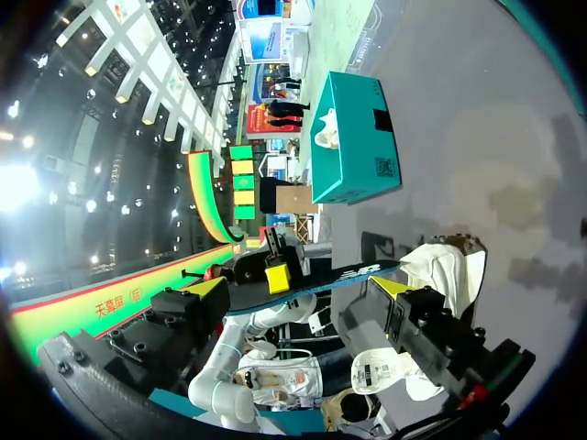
which one closer to camera, the spot at <254, 130> or the spot at <188, 294>?
Options: the spot at <254, 130> | the spot at <188, 294>
=> the spot at <188, 294>
What's the depth of the spot at <269, 193> in this frame?
Options: 538 cm | 969 cm
=> 538 cm
Estimate depth: the spot at <413, 141>.
Options: 15 cm | 70 cm | 32 cm | 7 cm
=> 32 cm
What depth would a depth sensor at the camera report for the spot at <278, 140>?
Options: 746 cm | 529 cm
=> 746 cm
Tell me how far it is between the spot at <254, 130> and the spot at <188, 294>.
Options: 285 cm | 786 cm | 400 cm | 561 cm
=> 786 cm
